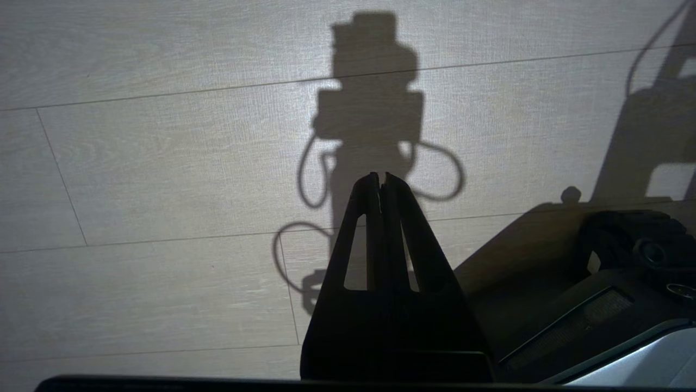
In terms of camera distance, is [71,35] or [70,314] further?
[70,314]

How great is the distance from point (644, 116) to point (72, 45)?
0.71 meters

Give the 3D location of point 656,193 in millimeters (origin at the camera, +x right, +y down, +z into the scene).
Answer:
(412, -9, 471)

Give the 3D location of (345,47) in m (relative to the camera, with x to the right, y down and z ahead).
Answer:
(-0.004, -0.181, 0.420)

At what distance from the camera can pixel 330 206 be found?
1.592 ft

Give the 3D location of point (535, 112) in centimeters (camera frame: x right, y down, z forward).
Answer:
(23.4, -11.0, 44.0)

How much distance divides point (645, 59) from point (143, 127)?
24.56 inches

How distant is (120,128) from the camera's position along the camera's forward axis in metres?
0.46

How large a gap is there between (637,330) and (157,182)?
536mm

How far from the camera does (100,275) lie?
53.2 centimetres

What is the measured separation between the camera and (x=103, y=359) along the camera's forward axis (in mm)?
588

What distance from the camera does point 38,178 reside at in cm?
48.4

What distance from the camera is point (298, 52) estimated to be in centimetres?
42.3

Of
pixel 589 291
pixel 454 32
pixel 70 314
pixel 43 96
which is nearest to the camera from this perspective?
pixel 589 291

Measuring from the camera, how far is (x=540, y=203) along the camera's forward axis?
0.48 meters

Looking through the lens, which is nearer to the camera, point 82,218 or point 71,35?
point 71,35

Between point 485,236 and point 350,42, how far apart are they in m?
0.32

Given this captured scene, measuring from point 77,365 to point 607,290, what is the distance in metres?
0.77

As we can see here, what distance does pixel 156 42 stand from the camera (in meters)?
0.42

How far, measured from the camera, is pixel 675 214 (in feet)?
1.57

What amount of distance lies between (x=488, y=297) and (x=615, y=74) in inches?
12.79

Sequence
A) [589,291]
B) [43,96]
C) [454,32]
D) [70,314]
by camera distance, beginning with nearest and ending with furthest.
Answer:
[589,291] < [454,32] < [43,96] < [70,314]

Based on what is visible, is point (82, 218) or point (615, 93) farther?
point (82, 218)
